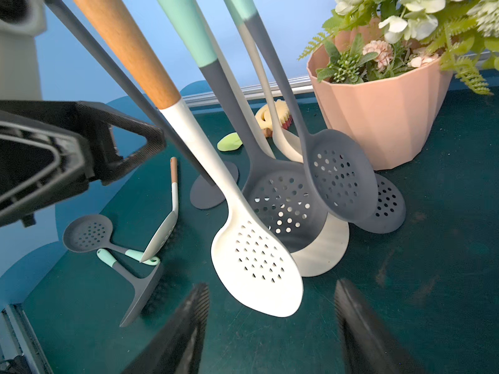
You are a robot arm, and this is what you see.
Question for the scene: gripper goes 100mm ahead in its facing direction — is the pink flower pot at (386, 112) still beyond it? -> yes
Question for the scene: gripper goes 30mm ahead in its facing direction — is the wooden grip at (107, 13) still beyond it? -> yes
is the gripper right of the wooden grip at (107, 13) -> yes
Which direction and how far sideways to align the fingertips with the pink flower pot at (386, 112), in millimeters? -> 152mm to the right
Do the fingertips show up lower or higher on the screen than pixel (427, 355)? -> higher
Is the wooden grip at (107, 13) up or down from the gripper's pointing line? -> up
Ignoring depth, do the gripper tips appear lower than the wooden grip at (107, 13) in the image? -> yes
